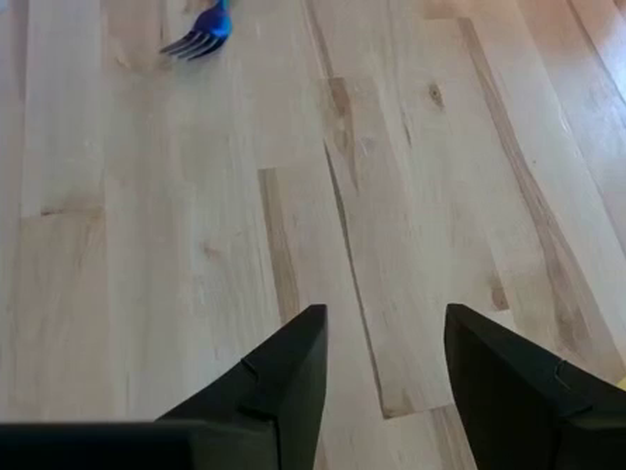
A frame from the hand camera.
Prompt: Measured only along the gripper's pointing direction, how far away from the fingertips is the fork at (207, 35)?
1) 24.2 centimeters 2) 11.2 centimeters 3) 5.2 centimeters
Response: 1

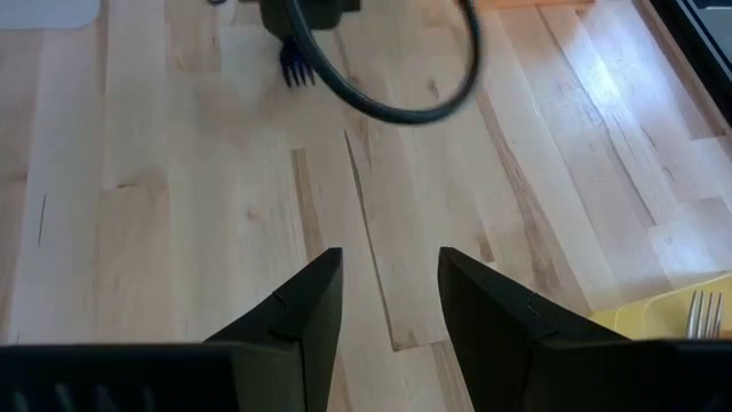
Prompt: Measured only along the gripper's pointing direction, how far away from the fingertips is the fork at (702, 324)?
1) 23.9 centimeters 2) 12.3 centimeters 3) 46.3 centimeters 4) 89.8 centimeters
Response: 2

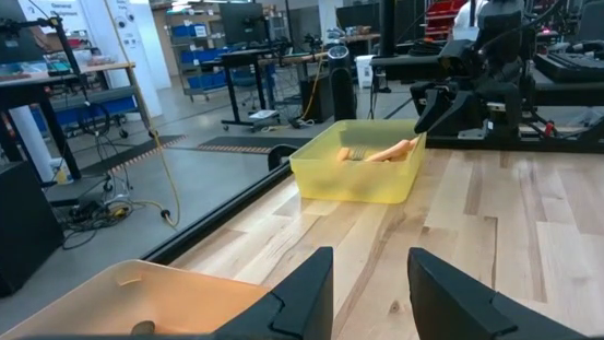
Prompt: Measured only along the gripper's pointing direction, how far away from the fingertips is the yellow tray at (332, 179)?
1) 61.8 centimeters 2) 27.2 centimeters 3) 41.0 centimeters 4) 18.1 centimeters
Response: 3

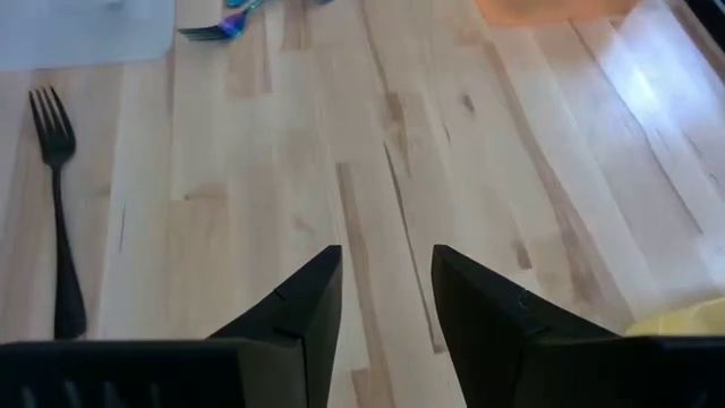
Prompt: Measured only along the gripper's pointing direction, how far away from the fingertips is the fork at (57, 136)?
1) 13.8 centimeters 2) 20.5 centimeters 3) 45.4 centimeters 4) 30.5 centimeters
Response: 2

